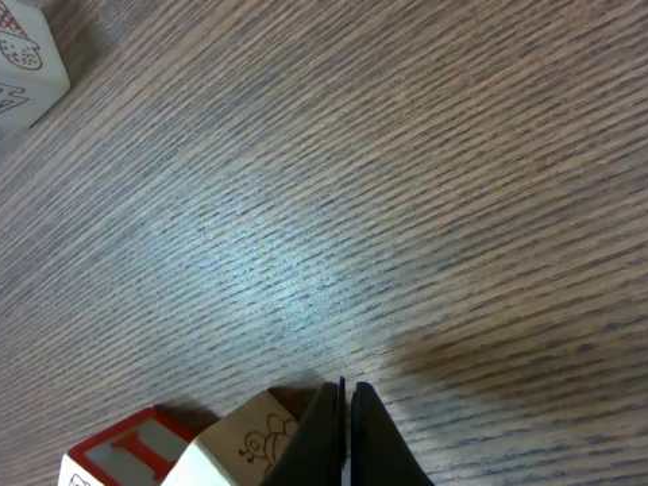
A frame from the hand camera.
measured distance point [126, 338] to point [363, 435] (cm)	11
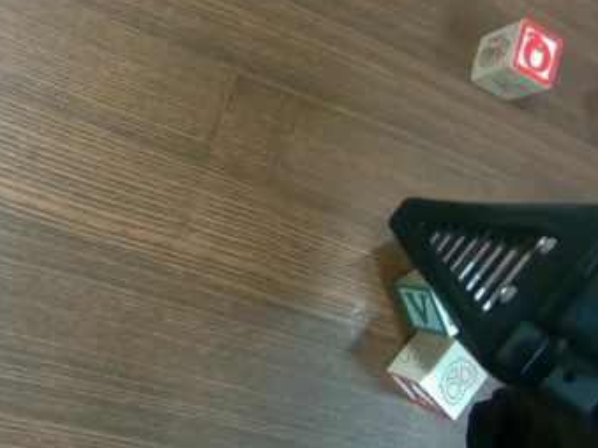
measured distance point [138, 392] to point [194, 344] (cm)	3
